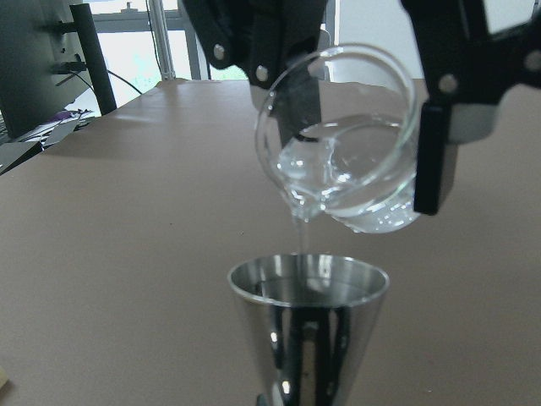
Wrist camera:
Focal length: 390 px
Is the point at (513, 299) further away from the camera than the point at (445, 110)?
Yes.

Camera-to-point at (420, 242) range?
Roughly 42.9 cm.

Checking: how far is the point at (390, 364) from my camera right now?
Roughly 29.7 cm.

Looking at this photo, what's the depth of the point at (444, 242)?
Roughly 42.7 cm.

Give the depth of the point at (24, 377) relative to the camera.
Roughly 30.3 cm.

